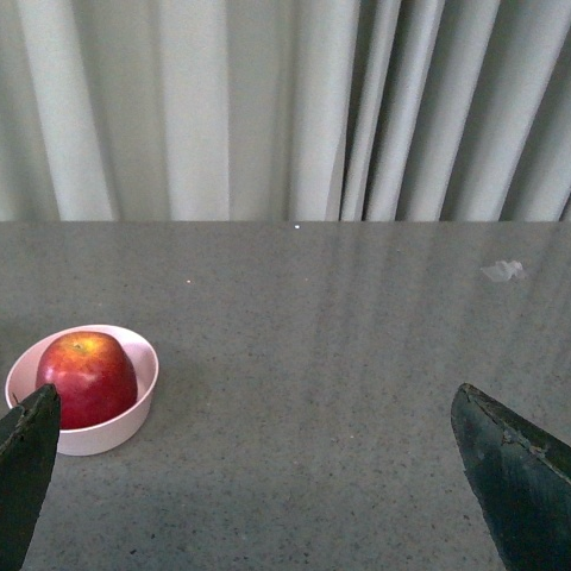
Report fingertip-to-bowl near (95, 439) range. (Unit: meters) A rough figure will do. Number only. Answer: 0.29
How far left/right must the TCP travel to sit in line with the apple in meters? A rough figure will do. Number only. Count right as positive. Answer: -0.10
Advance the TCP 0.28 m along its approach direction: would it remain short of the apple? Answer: No
